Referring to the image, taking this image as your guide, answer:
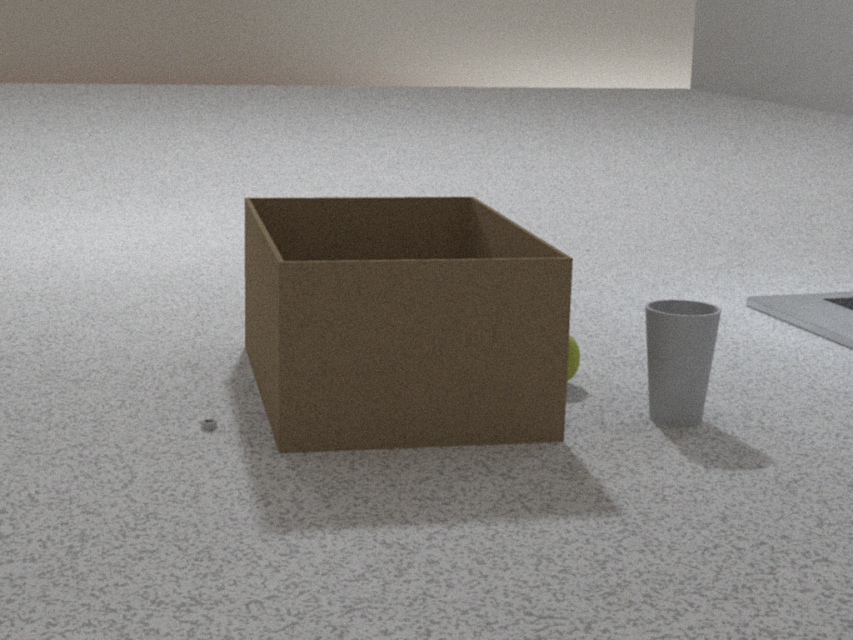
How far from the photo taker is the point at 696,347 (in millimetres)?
1318

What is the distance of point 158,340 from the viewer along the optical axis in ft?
5.314

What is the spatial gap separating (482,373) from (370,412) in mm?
106

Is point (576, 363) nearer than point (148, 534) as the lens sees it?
No

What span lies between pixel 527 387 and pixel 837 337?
0.575 metres

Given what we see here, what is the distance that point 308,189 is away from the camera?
285.7 cm

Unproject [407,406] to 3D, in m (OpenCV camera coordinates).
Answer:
(-0.017, 0.076, 1.252)

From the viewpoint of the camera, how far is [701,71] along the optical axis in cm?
618.1

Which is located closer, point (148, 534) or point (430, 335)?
point (148, 534)

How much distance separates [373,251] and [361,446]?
0.396 meters

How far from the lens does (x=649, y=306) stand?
1.354 m

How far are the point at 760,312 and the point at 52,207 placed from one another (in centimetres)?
133.1

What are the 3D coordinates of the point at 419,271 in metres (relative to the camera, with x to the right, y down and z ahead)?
(-0.006, -0.042, 1.226)

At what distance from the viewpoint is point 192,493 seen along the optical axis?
1135mm

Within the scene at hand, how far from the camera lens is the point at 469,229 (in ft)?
5.302

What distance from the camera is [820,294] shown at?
190.5 centimetres

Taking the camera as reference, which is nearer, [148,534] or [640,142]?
[148,534]
